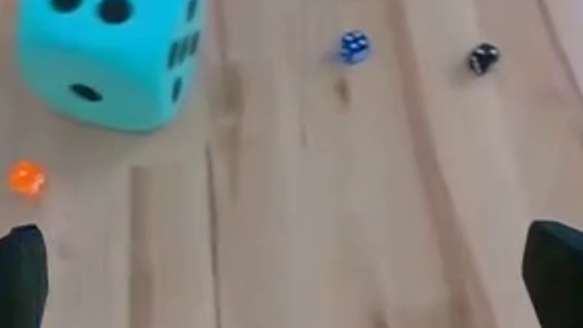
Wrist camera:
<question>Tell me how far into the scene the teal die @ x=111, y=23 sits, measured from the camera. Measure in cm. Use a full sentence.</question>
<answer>The teal die @ x=111, y=23 has a depth from the camera of 30.7 cm.</answer>
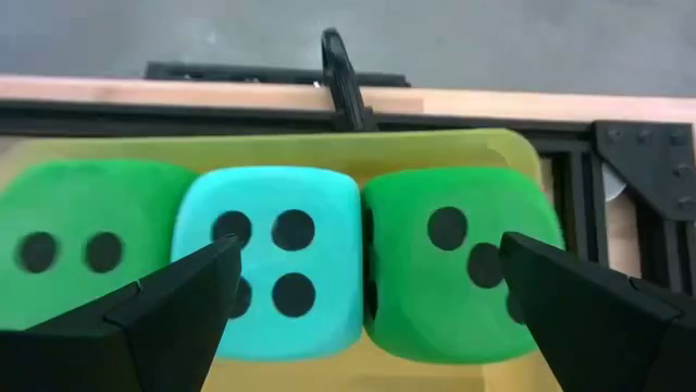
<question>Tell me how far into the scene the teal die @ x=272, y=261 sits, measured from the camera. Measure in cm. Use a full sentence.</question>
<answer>The teal die @ x=272, y=261 has a depth from the camera of 14.3 cm.</answer>
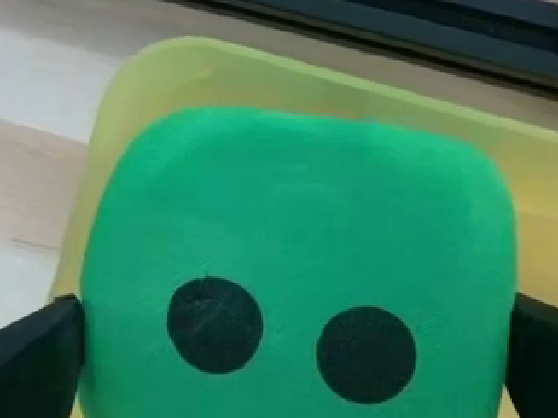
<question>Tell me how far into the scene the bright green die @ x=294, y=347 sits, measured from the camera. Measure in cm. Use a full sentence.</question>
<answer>The bright green die @ x=294, y=347 has a depth from the camera of 9.6 cm.</answer>
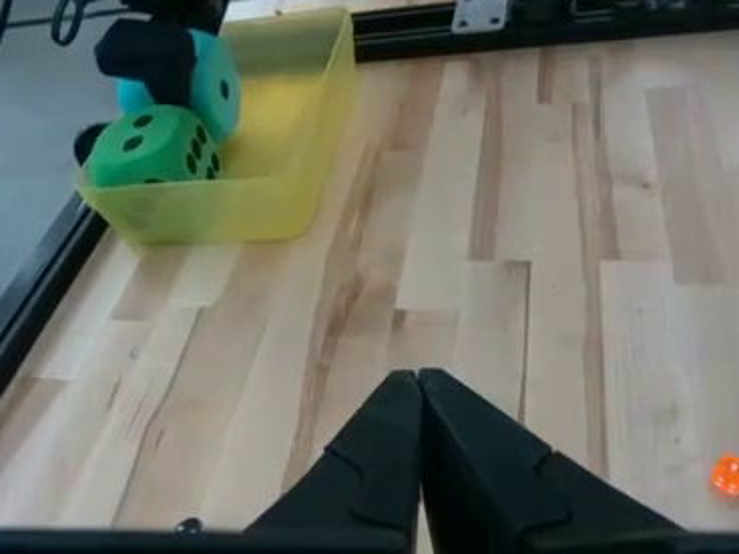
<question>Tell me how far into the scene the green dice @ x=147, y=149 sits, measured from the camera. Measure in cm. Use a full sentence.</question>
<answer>The green dice @ x=147, y=149 has a depth from the camera of 48.0 cm.</answer>
